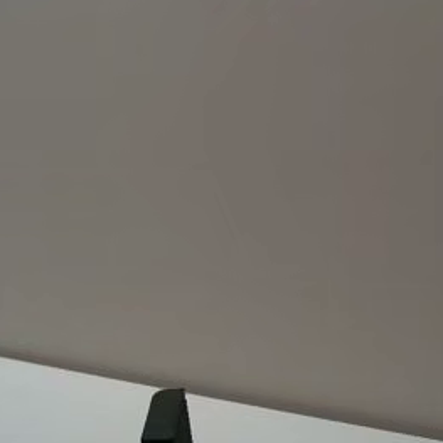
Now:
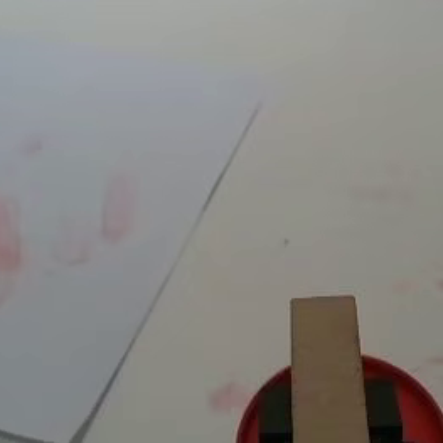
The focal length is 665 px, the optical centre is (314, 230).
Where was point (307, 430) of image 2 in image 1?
out of view
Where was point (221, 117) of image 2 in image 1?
out of view
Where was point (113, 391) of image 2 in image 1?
out of view
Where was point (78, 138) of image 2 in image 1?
out of view
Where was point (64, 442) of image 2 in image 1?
out of view
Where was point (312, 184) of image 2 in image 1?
out of view
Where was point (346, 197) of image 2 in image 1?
out of view
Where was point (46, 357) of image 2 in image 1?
out of view
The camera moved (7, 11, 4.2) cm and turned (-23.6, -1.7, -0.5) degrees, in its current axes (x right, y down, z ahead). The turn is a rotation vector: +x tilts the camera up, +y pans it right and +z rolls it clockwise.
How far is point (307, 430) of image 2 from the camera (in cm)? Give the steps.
In image 1: out of view, so can't triangulate
Depth ≈ 15.6 cm
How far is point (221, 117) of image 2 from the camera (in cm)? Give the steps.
In image 1: out of view, so can't triangulate
Depth ≈ 32.2 cm
